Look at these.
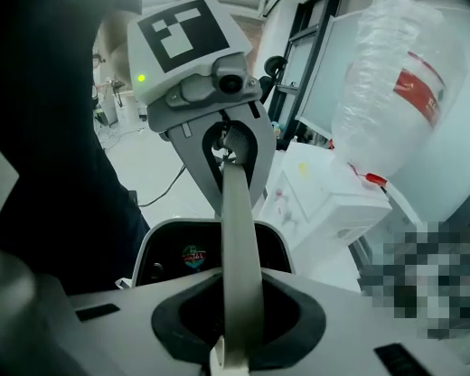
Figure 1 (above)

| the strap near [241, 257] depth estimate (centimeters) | 9 |
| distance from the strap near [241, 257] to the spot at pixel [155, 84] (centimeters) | 14 |
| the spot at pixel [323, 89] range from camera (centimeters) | 104 |
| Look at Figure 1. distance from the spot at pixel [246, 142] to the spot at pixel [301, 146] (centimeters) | 36 |
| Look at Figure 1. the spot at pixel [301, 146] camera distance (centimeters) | 41 |
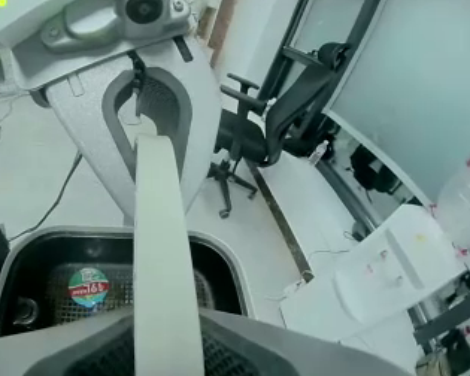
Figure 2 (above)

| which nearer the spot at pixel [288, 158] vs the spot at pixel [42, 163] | spot at pixel [42, 163] |
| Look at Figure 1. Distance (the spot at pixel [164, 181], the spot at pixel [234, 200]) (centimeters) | 144 |
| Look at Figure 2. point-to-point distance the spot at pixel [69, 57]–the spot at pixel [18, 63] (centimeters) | 3 |
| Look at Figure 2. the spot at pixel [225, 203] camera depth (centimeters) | 154 |
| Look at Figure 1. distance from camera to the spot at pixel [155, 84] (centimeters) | 8 |
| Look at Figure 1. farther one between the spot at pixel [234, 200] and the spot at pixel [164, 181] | spot at pixel [164, 181] |
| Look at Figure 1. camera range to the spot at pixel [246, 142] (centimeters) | 13 |
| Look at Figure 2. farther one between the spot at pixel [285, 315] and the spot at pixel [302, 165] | spot at pixel [302, 165] |
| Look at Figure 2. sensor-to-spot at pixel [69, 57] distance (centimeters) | 8 |
